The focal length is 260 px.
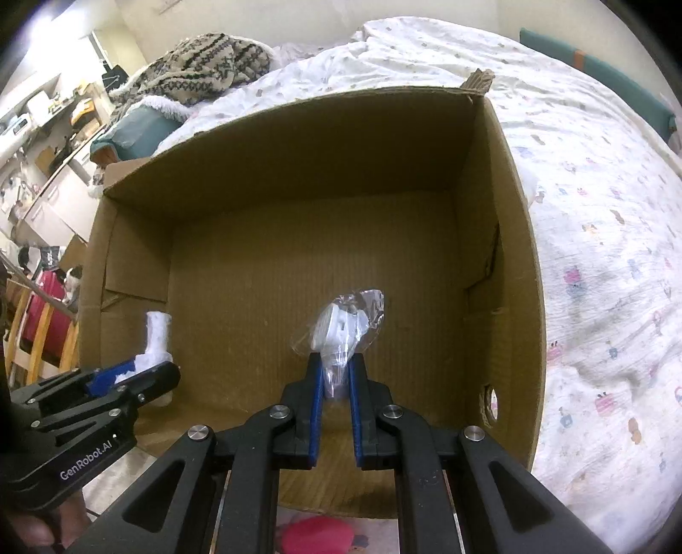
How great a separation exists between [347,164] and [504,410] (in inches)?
6.54

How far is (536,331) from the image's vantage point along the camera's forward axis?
7.4 centimetres

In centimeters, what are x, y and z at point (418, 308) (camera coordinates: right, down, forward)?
(5.5, 0.9, 17.7)

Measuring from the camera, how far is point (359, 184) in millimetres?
180

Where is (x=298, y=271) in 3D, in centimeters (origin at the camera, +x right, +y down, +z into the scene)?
(-3.1, -1.9, 20.1)

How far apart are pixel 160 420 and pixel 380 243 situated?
218 millimetres

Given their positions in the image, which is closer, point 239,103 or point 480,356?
point 480,356

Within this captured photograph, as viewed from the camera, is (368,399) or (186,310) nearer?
(368,399)

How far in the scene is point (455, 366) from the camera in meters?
0.163

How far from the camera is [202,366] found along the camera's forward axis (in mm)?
206

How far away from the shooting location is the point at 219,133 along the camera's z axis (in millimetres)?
116

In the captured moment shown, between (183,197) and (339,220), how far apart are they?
0.437 ft

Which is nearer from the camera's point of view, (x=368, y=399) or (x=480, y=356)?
(x=368, y=399)

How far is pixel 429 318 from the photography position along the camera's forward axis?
6.86 inches

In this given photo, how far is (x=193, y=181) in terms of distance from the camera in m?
0.159

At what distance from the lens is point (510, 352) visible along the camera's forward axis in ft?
0.314

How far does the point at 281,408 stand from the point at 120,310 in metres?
0.199

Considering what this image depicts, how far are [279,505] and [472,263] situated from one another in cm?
16.7

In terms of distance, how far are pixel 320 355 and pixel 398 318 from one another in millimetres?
83

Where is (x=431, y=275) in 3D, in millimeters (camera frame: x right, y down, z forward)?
(65, -14, 178)

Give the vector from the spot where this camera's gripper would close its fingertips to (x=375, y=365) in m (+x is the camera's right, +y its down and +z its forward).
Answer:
(0.024, 0.011, 0.046)

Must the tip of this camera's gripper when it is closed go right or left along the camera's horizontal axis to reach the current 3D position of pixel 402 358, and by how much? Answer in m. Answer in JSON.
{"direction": "right", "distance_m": 0.042}

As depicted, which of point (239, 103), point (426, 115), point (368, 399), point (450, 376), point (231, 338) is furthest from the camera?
point (239, 103)

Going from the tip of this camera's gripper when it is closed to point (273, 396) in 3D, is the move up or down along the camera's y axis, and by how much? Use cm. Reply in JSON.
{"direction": "down", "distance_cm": 4.0}

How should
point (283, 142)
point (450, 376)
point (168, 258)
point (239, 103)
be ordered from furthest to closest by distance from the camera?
point (239, 103) → point (168, 258) → point (450, 376) → point (283, 142)

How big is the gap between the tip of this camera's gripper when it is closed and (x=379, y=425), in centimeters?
5.8

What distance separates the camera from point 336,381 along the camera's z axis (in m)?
0.104
